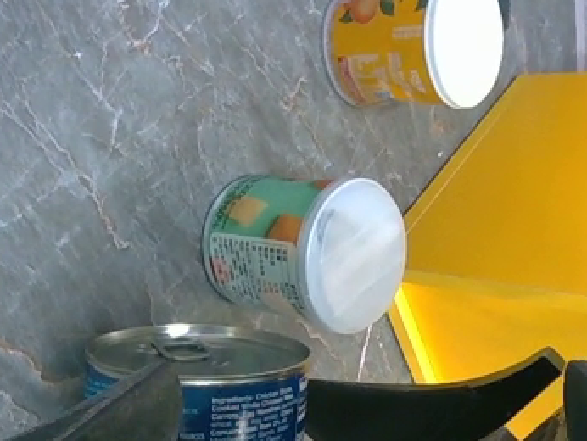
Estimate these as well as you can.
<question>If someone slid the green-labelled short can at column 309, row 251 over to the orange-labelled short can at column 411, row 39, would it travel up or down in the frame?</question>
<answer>up</answer>
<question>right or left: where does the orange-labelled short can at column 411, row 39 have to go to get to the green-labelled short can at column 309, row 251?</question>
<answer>left</answer>
